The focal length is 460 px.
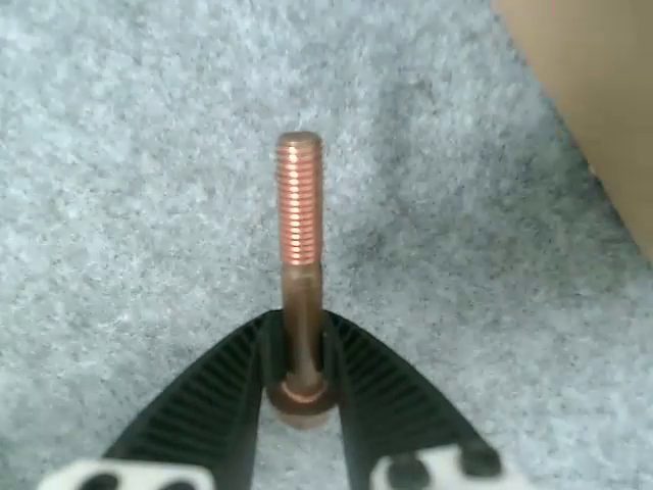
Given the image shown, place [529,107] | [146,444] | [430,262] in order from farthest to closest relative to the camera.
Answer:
1. [430,262]
2. [529,107]
3. [146,444]

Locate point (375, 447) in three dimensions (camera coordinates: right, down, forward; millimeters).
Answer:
(9, 36, 83)

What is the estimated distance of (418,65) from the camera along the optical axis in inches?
5.22

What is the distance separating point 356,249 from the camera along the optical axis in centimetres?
15.6

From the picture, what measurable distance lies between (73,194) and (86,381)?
0.247 feet

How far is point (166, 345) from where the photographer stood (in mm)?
170

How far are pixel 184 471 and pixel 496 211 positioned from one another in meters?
0.12

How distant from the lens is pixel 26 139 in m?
0.14

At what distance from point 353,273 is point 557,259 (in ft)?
0.23

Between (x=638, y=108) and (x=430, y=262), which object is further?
(x=430, y=262)

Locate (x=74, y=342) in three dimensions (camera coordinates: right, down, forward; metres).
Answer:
(-0.091, 0.035, 0.169)

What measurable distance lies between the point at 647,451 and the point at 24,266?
10.23 inches

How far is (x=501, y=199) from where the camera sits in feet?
0.49

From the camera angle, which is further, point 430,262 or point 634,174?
point 430,262

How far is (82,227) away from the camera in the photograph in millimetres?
150

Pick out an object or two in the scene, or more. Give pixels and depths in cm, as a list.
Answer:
- cardboard box [601, 101]: 10.4 cm
- copper bolt [300, 224]: 10.7 cm

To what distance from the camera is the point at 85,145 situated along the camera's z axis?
13.9 cm

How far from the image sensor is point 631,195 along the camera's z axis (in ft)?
0.42
